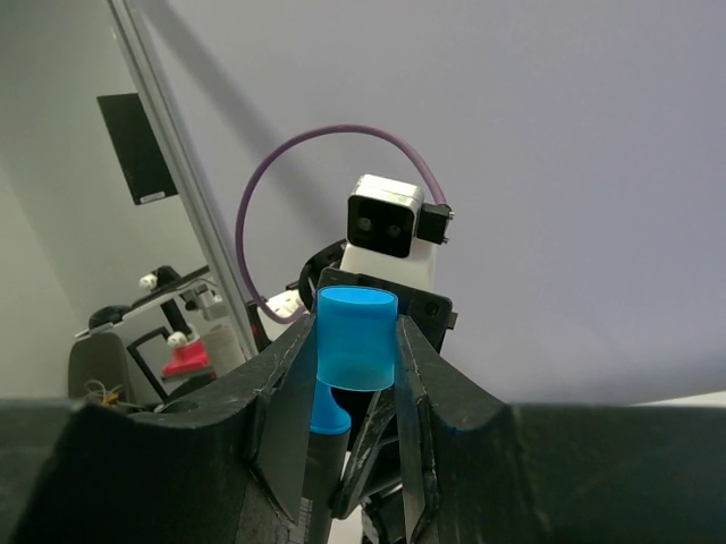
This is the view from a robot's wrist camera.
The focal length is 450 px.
Pick the farther one: the surface at 79,127 or the surface at 55,447.
A: the surface at 79,127
B: the surface at 55,447

A: the surface at 79,127

Pick the farther one: the surface at 503,339 or the surface at 45,351.
A: the surface at 45,351
B: the surface at 503,339

A: the surface at 45,351

Pick the farther one: the surface at 470,404 or the surface at 86,98.
A: the surface at 86,98
B: the surface at 470,404

A: the surface at 86,98

camera to the surface at 45,289 distance pls
A: 5.63 metres
B: 2.62 metres

B: 2.62 metres

dist the surface at 55,447 to the surface at 470,404?
A: 0.06 metres
B: 0.13 metres

A: 0.06 metres

What is the true 3D distance from the surface at 503,339 to the surface at 45,289?
A: 8.81 metres
B: 4.17 metres
C: 6.06 metres
D: 2.87 metres

D: 2.87 metres

Between the surface at 45,351 and the surface at 79,127, what's the distance?
A: 1.34 metres
B: 0.89 metres

A: 1.34 metres

